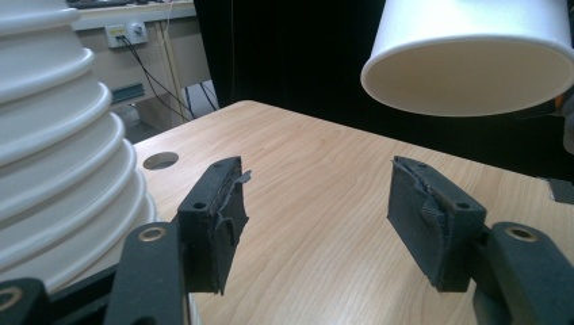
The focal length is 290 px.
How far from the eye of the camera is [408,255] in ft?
0.868

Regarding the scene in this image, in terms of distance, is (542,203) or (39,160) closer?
(39,160)

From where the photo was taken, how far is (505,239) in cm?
6.3

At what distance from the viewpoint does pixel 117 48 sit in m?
1.287

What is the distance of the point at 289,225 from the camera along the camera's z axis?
0.997ft

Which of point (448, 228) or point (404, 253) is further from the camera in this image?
point (404, 253)

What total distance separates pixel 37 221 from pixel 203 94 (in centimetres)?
192.9

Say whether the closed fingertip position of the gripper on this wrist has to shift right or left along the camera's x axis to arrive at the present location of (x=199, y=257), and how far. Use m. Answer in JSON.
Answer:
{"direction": "left", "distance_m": 0.032}

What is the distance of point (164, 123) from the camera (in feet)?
5.855

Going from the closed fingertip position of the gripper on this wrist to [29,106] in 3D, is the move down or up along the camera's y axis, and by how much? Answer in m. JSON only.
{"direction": "up", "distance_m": 0.022}

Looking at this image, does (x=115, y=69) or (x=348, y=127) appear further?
(x=115, y=69)

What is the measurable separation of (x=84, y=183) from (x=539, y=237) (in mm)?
123

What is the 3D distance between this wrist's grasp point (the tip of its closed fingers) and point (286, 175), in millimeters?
267

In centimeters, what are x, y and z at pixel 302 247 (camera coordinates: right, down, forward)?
(1.4, 8.0, 27.9)

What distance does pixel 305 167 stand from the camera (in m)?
0.394

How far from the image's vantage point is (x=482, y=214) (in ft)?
0.226

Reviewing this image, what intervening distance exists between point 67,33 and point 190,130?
43.1 centimetres

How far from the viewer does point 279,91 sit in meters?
1.551

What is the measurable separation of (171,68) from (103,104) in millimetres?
1570

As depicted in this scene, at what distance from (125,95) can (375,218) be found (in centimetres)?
143.8

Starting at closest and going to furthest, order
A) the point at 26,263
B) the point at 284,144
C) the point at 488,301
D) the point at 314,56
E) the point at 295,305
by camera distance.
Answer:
the point at 488,301 < the point at 26,263 < the point at 295,305 < the point at 284,144 < the point at 314,56

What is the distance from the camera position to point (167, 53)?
146.1 cm

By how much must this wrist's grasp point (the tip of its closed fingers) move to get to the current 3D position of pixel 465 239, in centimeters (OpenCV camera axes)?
(3.4, 1.1, -4.2)

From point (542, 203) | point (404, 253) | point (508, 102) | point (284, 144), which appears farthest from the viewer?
point (284, 144)

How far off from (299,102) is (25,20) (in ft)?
4.678

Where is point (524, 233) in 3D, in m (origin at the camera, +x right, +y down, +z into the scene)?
(0.053, 0.016, 0.065)

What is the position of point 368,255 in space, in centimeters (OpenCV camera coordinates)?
(7.4, 8.4, 26.6)
